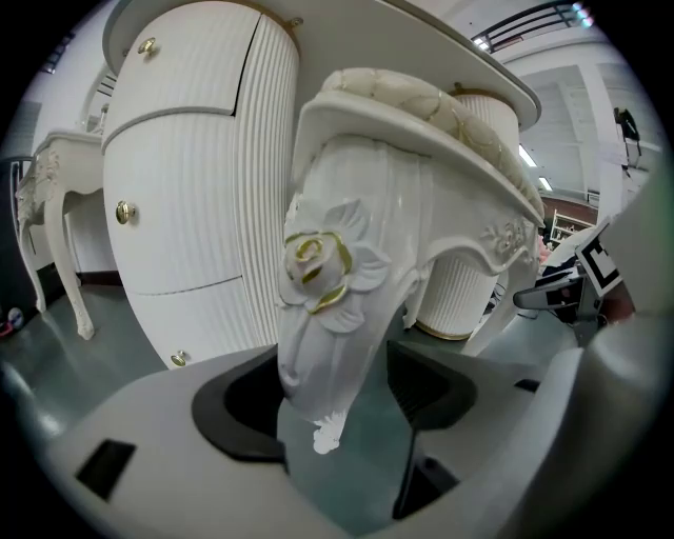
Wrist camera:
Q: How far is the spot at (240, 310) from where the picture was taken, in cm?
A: 24.1 centimetres.
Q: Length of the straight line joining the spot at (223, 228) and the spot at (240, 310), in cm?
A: About 14.0 centimetres.
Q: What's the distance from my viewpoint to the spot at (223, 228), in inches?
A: Depth: 6.8 inches.
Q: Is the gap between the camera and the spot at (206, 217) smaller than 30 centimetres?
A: Yes.
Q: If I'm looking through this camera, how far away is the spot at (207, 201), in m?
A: It's 0.147 metres away.
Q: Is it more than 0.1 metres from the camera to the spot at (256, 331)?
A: Yes.
